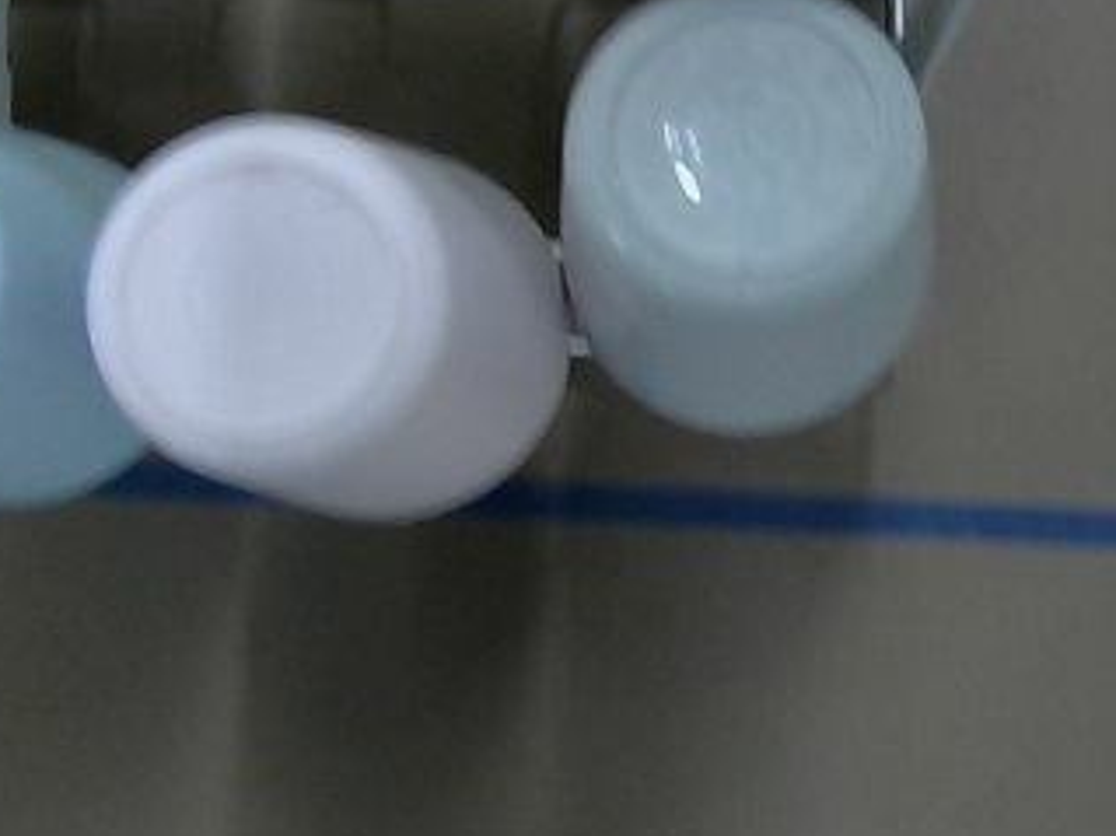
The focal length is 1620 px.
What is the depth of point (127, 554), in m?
0.402
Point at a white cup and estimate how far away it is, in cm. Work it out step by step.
Location: (323, 302)
Endpoints: (275, 494), (387, 140)
Apparent size = sqrt((387 - 275)^2 + (494 - 140)^2) = 371 px
Real size: about 5.9 cm
Depth = focal length * real size / apparent size = 1620 * 5.9 / 371 = 25.8 cm
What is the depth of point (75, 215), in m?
0.278
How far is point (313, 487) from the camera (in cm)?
26.3
